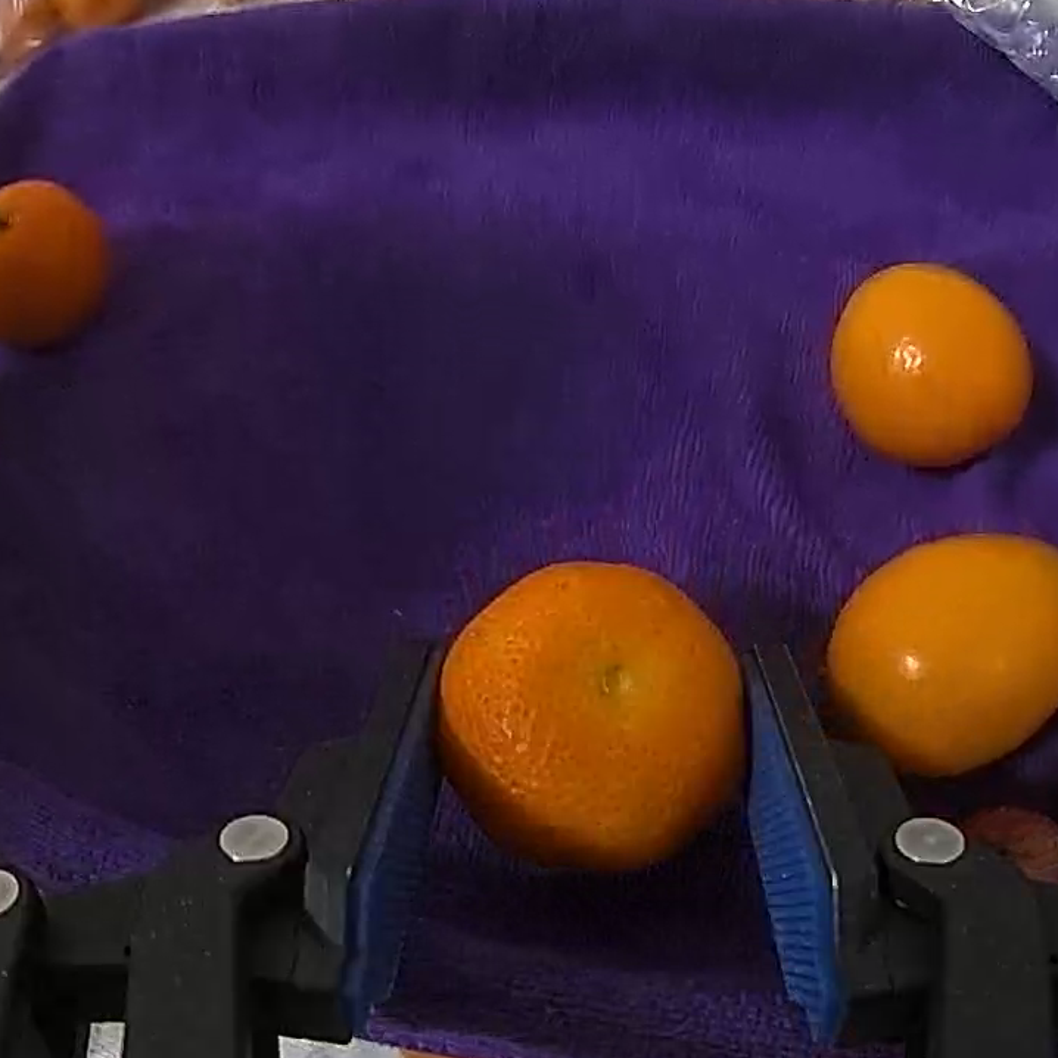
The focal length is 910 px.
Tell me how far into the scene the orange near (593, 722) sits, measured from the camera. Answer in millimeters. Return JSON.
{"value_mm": 100}
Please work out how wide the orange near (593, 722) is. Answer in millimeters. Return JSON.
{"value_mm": 36}
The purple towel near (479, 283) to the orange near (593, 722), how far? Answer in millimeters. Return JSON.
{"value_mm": 114}
